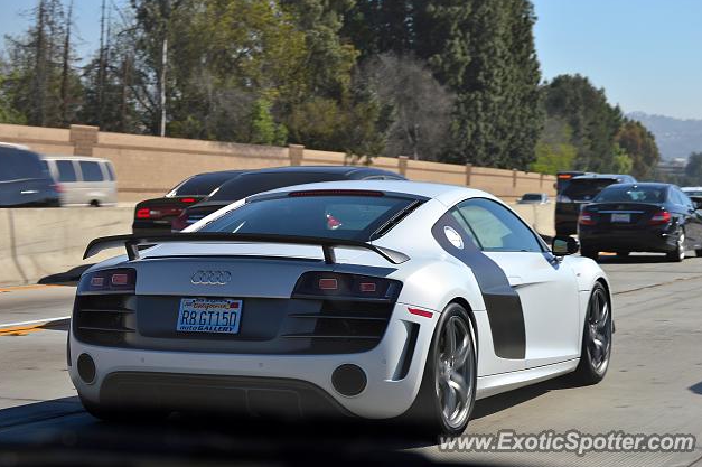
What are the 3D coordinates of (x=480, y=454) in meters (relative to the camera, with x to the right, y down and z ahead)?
(0.61, 1.04, 6.01)

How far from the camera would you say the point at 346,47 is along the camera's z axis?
79.8 meters

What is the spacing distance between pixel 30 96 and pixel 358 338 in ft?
186

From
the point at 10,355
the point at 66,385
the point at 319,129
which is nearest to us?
the point at 66,385

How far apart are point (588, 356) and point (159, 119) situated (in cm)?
5589

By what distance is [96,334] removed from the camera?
20.3ft

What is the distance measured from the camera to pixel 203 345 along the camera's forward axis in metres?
5.86

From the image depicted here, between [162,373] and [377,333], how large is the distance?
1026mm

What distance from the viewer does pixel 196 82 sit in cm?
6456

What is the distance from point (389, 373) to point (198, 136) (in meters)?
59.7

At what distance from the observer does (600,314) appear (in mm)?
8751

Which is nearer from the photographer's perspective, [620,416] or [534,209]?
[620,416]

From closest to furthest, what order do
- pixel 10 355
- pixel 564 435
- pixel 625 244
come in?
pixel 564 435 < pixel 10 355 < pixel 625 244

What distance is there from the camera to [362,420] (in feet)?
19.1

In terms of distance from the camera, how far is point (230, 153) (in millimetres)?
56937

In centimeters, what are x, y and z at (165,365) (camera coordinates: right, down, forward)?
(-86, 61, 587)

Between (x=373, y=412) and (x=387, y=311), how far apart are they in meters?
0.46

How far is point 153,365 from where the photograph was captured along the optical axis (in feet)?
19.4

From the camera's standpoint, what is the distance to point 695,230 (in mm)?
24987

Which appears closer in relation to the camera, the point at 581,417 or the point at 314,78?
the point at 581,417

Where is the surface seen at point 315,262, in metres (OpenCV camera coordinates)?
(-0.17, 0.13, 5.87)

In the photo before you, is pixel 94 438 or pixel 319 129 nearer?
pixel 94 438

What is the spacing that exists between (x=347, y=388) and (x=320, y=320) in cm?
33
